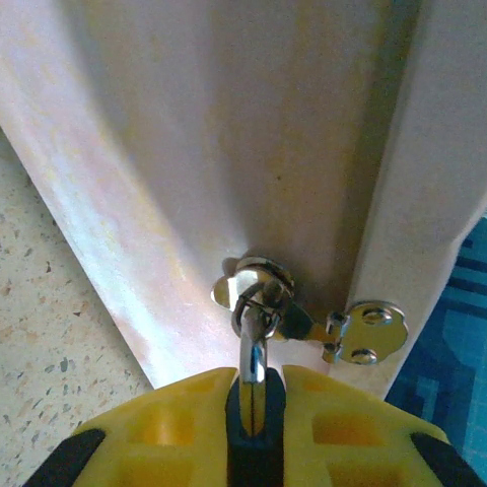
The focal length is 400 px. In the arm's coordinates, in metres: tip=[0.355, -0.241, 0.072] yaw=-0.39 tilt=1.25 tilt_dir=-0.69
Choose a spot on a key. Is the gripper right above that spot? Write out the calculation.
Key: at (257, 286)
Where the gripper would land: (49, 316)
Error right in the image ~ 0.006 m
Error up in the image ~ 0.031 m
Image right, in the arm's axes = (cos(yaw), sin(yaw)) = (cos(-0.39), sin(-0.39)) = (0.925, -0.380)
Image up, in the arm's axes = (-sin(yaw), cos(yaw)) = (0.380, 0.925)
Move = error right * image right + error up * image up = 0.006 * (0.925, -0.380) + 0.031 * (0.380, 0.925) = (0.017, 0.026) m
Target = tip + move = (0.355, -0.241) + (0.017, 0.026) = (0.372, -0.215) m
Distance to move = sqrt(0.017**2 + 0.026**2) = 0.031 m
Lined up (within 0.02 m)? 0.031 >= 0.02, so no
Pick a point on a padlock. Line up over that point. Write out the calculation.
Padlock: at (253, 421)
Where the gripper would land: (49, 316)
Error right in the image ~ -0.015 m (as if seen from straight overhead; perspective puts the point's pixel right of the landing spot)
Error up in the image ~ 0.022 m (as if seen from straight overhead; perspective puts the point's pixel below the landing spot)
Image right, in the arm's axes = (cos(yaw), sin(yaw)) = (cos(-0.39), sin(-0.39)) = (0.925, -0.380)
Image up, in the arm's axes = (-sin(yaw), cos(yaw)) = (0.380, 0.925)
Move = error right * image right + error up * image up = -0.015 * (0.925, -0.380) + 0.022 * (0.380, 0.925) = (-0.006, 0.026) m
Target = tip + move = (0.355, -0.241) + (-0.006, 0.026) = (0.349, -0.215) m
Distance to move = sqrt((-0.006)**2 + 0.026**2) = 0.027 m
Lined up before moving (within 0.02 m)? 0.027 >= 0.02, so no
